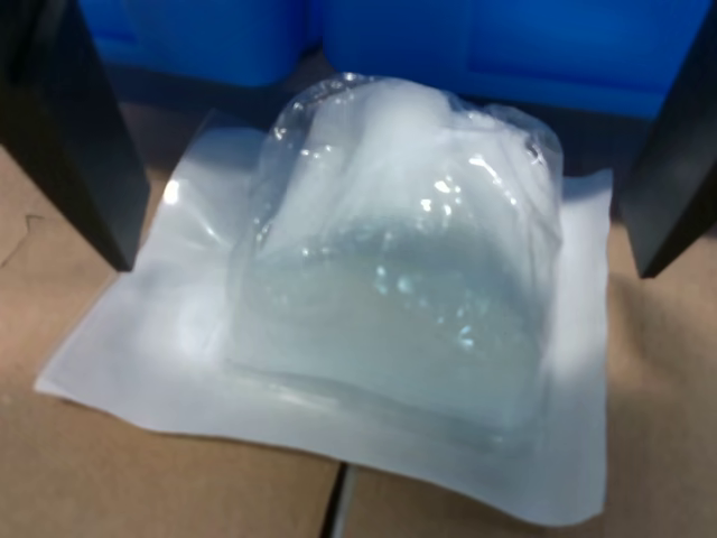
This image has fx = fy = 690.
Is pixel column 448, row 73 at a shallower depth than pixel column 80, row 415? No.
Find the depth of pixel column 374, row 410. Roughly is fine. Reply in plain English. Looking through the camera, pixel column 374, row 410 is about 4 in away.
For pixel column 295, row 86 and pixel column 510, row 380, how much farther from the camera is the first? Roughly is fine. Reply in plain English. Pixel column 295, row 86 is farther from the camera than pixel column 510, row 380 by 2 in.
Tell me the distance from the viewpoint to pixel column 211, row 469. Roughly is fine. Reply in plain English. The camera sees pixel column 211, row 469 at a depth of 4 in.
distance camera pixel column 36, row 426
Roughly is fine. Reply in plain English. Along the camera's viewing axis, pixel column 36, row 426 is 4 in out.
